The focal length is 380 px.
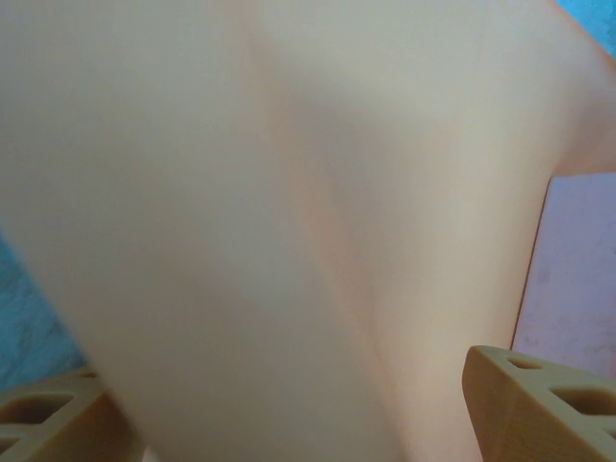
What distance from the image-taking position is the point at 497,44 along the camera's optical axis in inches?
5.77

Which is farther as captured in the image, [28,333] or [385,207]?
[385,207]

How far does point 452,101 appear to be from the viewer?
0.14 metres

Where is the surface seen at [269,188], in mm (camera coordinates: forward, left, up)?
(102, 9, 11)

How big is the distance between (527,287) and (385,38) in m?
0.12

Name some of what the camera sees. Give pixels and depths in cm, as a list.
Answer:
- gift box (577, 269): 14.4 cm

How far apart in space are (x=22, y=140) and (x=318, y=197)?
2.91 inches

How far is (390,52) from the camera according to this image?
0.408 feet

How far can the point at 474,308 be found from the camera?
0.485ft

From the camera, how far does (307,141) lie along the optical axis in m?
0.11

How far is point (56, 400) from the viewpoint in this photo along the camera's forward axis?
0.236 feet

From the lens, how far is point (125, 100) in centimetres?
8.8

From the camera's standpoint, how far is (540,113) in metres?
0.16

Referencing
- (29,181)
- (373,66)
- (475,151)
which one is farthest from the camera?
(475,151)

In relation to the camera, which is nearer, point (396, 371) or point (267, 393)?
point (267, 393)

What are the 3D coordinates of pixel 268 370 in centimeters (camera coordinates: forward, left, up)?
(9.6, 0.9, -3.6)

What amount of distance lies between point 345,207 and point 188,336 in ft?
0.20

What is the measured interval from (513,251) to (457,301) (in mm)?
37
